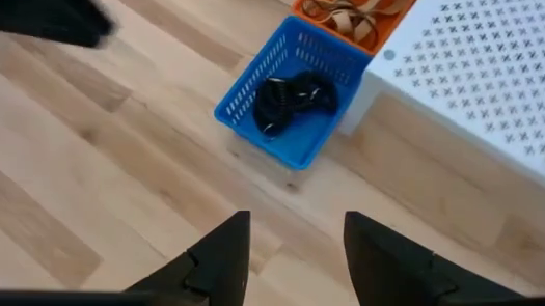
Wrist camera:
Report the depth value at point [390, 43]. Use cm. It's about 28.6 cm away.
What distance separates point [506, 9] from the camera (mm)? Around 295 mm.
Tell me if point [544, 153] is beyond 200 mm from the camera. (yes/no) yes
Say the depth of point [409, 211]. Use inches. Its depth is about 14.9 in.
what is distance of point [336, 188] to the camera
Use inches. Estimated at 15.2 in.
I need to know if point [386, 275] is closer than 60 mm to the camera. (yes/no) no
